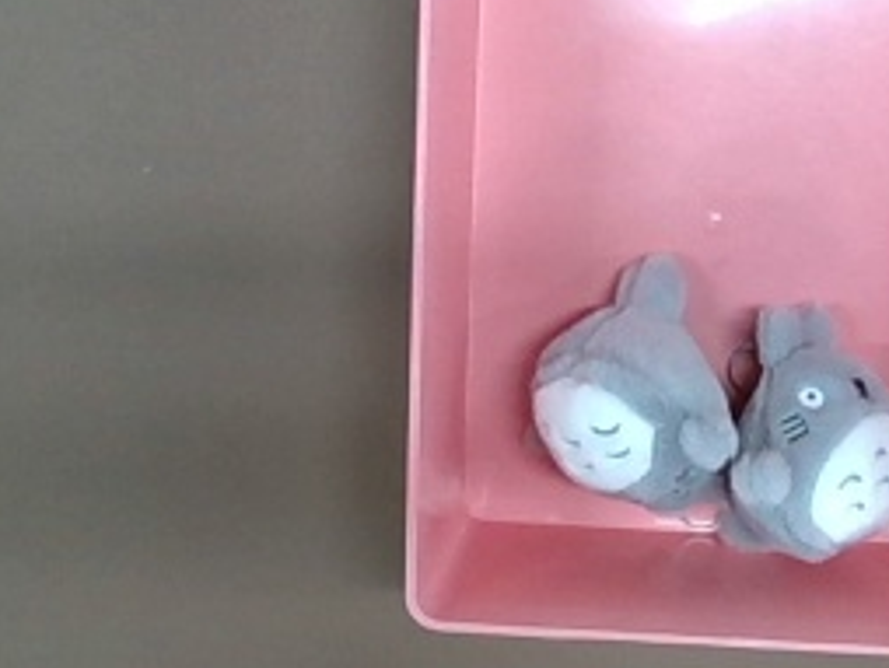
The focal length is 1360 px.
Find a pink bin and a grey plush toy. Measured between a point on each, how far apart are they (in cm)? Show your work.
Pink bin: pixel (757, 54), depth: about 60.4 cm
Grey plush toy: pixel (631, 410), depth: about 55.8 cm
Offset in the image plane: about 16.5 cm
Depth offset = 60.4 - 55.8 = 4.6 cm
Distance = sqrt(offset in the image plane^2 + depth offset^2) = sqrt(16.5^2 + 4.6^2) = 17.1 cm
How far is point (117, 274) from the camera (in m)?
0.63
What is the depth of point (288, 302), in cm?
63.0
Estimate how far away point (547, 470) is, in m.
0.65
